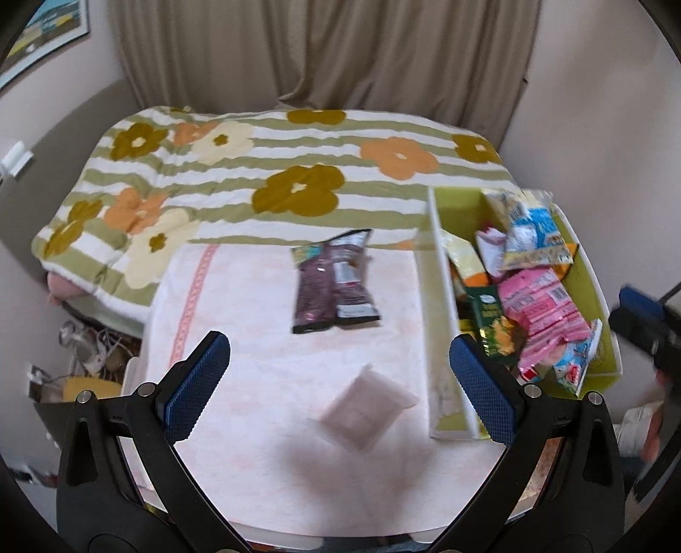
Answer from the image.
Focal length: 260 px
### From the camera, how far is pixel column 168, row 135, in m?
0.926 m.

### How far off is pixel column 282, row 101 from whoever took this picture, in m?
1.177 m.

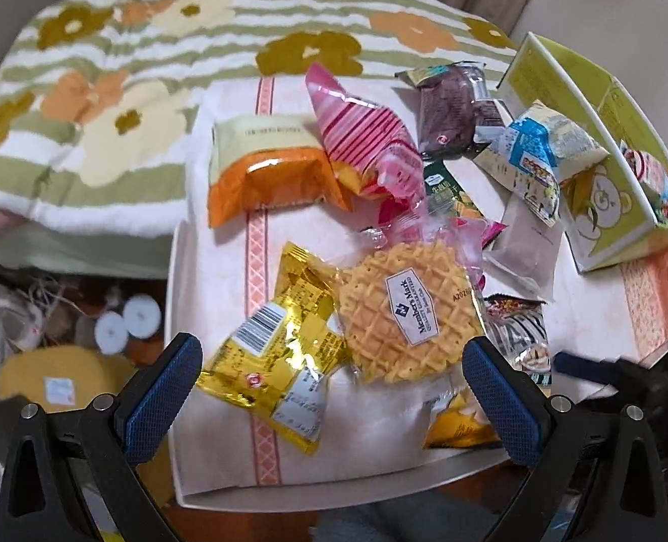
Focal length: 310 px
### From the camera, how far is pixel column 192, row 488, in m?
0.143 m.

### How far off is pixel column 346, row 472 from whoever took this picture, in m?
0.189 m.

